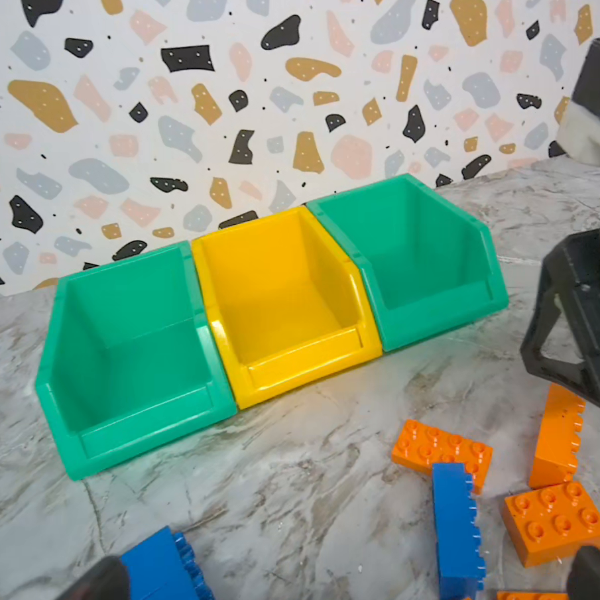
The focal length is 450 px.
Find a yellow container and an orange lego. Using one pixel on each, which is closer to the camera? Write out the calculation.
Yellow container: at (282, 288), depth ≈ 48.3 cm
Orange lego: at (551, 517), depth ≈ 25.4 cm
Depths: 25.4 < 48.3
Closer: orange lego
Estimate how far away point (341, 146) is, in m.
0.598
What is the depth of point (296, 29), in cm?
51.1
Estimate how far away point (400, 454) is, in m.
0.307
